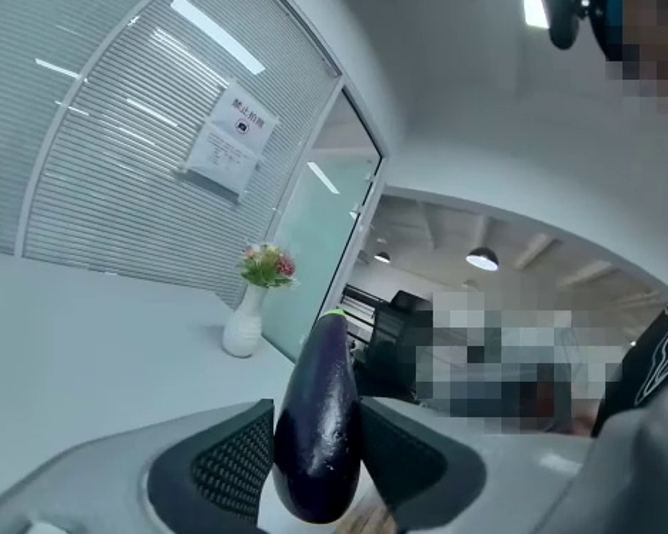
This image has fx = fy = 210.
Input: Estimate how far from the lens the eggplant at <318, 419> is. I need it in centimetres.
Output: Around 8.4 cm
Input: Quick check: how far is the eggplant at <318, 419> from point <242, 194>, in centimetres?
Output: Around 116.9 cm
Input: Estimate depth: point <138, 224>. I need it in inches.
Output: Around 27.2 in
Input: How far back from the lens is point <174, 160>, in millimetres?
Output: Around 746 mm
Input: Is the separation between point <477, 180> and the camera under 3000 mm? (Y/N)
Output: Y
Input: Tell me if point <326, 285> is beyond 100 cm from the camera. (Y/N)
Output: Y
